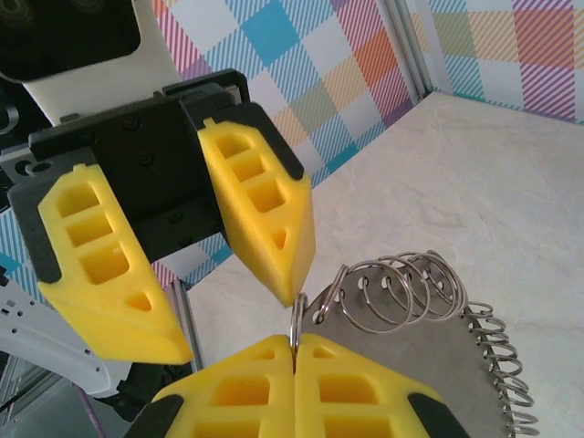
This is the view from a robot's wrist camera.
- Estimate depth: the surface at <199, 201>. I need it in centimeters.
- approx. 16.0 centimeters
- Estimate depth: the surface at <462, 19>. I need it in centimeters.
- approx. 62.4 centimeters
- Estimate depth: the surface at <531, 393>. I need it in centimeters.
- approx. 36.1 centimeters
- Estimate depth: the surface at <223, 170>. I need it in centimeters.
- approx. 11.5 centimeters
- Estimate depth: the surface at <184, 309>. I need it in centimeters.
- approx. 74.5 centimeters
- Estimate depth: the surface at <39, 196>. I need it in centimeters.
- approx. 10.4 centimeters
